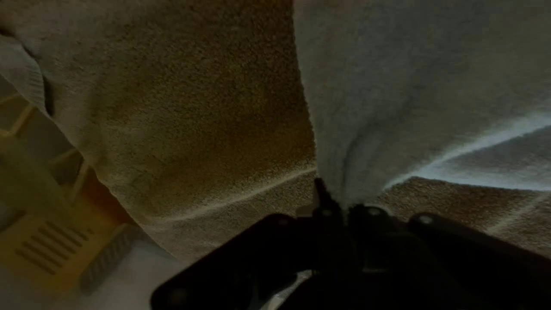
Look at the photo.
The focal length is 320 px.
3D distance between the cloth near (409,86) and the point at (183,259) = 0.583 m
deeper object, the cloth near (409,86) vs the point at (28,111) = The point at (28,111)
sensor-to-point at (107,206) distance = 1.608 m
